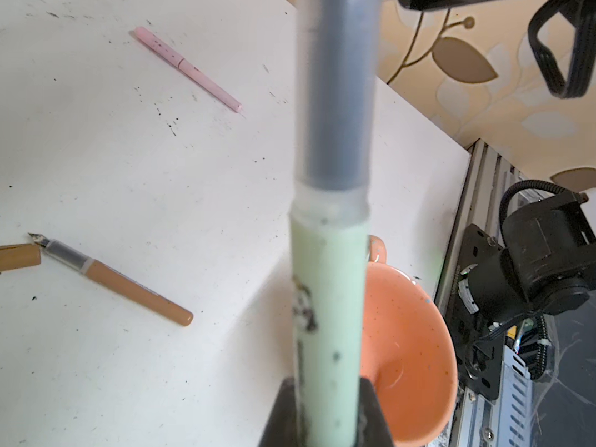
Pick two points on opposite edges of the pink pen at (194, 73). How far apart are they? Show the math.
True span ≈ 14.1 cm
Edges: (136, 28), (240, 110)
Span in the image = √((240 − 136)² + (110 − 28)²) = 132 px
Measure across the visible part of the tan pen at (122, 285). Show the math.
True span ≈ 12.8 cm
Edges: (29, 233), (190, 323)
Span in the image = √((190 − 29)² + (323 − 233)²) = 184 px
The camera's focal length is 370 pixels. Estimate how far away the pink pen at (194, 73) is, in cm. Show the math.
Distance = focal length × true span / span in the image = 370 × 14.1 / 132 = 39.5 cm
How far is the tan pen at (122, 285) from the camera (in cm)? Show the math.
Distance = focal length × true span / span in the image = 370 × 12.8 / 184 = 25.7 cm
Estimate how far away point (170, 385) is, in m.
0.257
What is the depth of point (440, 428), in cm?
24.6
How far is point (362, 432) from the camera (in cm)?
7.3
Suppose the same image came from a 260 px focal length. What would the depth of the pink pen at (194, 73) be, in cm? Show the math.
Distance = focal length × true span / span in the image = 260 × 14.1 / 132 = 27.8 cm
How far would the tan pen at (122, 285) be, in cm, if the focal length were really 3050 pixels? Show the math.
Distance = focal length × true span / span in the image = 3050 × 12.8 / 184 = 212.2 cm
